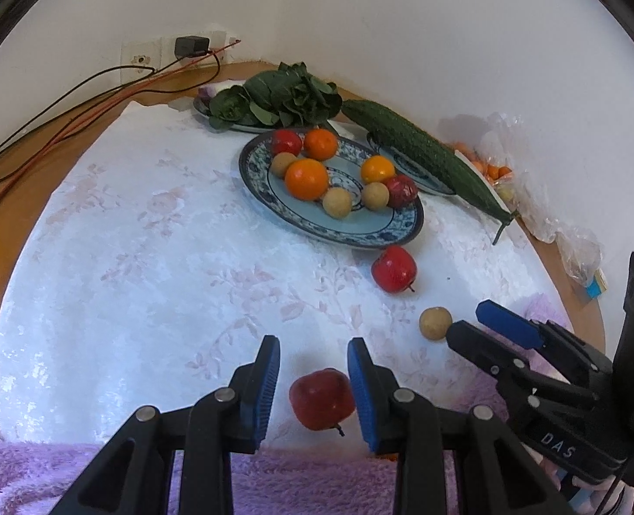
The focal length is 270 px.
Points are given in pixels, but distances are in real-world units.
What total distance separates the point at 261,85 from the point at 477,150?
18.57 inches

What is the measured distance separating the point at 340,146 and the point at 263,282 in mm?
200

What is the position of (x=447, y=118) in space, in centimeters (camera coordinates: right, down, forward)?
(29.5, -31.8, 49.2)

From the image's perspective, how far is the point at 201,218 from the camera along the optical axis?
17.9cm

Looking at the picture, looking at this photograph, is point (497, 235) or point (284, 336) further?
point (497, 235)

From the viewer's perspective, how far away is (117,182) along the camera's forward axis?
177 millimetres

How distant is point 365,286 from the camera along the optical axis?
0.186m

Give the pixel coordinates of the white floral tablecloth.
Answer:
(148, 239)

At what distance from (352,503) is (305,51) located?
0.787m

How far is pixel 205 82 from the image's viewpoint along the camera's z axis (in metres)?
0.384

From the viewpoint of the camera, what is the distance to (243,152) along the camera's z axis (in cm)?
21.2

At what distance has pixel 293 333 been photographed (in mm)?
148

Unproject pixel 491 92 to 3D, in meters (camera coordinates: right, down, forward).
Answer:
(0.373, -0.361, 0.398)

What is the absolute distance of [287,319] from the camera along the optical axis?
153 mm

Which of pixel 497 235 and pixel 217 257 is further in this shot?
pixel 497 235

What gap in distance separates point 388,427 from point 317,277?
12.2cm

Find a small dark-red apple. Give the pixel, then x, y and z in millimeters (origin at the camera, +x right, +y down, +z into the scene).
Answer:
(321, 398), at (2, 62, 105)

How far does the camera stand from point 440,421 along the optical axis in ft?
0.198

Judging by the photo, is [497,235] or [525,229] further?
[525,229]
